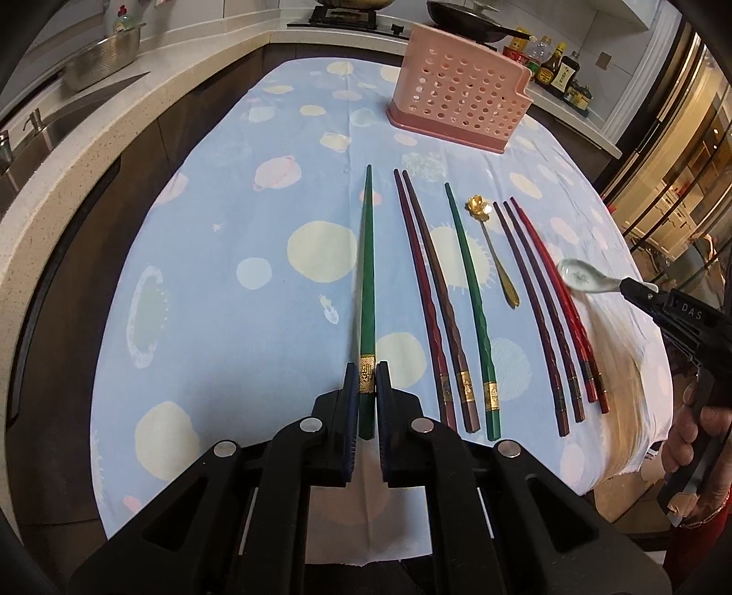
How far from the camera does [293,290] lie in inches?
6.94

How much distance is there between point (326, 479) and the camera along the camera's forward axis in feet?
0.203

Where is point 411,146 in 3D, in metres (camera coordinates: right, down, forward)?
(0.053, -0.178, 0.295)

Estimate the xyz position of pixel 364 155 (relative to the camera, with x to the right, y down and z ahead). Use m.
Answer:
(-0.002, -0.146, 0.265)

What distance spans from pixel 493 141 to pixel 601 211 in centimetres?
26.8

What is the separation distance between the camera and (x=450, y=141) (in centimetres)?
33.0

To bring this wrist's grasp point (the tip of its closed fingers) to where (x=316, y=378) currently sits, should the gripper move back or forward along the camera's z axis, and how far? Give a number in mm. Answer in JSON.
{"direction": "forward", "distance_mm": 22}

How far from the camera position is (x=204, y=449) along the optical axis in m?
0.118

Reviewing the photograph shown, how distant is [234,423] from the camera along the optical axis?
130 millimetres

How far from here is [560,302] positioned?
224 mm

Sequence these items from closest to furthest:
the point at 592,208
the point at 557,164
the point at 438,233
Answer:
the point at 438,233 → the point at 592,208 → the point at 557,164

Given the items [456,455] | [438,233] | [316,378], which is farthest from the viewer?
[438,233]

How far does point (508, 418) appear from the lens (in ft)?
0.528

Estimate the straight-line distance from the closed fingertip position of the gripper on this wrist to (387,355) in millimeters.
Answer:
40

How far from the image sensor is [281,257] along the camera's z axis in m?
0.186

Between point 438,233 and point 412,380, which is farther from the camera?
point 438,233

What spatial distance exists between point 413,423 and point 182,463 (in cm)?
13.3

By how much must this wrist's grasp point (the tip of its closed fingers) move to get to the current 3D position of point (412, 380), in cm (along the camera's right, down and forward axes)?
(2.8, 1.5, 3.3)

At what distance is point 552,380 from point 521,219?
0.180m

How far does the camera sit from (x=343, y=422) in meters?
0.079

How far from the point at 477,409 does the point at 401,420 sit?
10.7cm

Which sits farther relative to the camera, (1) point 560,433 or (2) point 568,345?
(2) point 568,345

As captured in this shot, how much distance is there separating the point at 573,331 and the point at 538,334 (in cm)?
5.0

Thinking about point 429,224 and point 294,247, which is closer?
point 294,247

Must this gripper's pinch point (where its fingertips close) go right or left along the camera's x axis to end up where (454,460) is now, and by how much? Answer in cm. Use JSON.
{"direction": "right", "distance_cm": 2.2}

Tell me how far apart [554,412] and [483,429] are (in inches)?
2.83

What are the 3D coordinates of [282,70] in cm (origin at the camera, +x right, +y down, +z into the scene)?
(-15.9, -42.4, 38.4)
